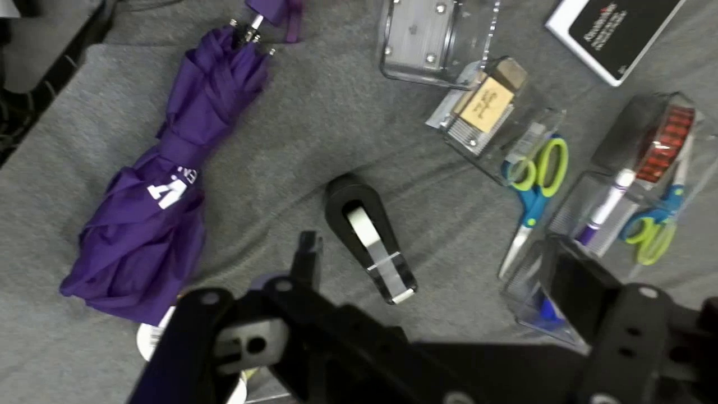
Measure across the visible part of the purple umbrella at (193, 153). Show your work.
True size: about 30.5 cm
Edges: (102, 311), (257, 46)
Size in pixels = sqrt((257 - 102)^2 + (311 - 46)^2) = 307 px
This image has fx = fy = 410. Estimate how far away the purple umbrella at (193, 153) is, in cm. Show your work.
Depth = focal length * true size / size in pixels = 410 * 30.5 / 307 = 40.7 cm
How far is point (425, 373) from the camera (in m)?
0.074
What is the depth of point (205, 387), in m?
0.081
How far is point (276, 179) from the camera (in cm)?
48.2
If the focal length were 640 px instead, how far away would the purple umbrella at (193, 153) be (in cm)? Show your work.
Depth = focal length * true size / size in pixels = 640 * 30.5 / 307 = 63.6 cm
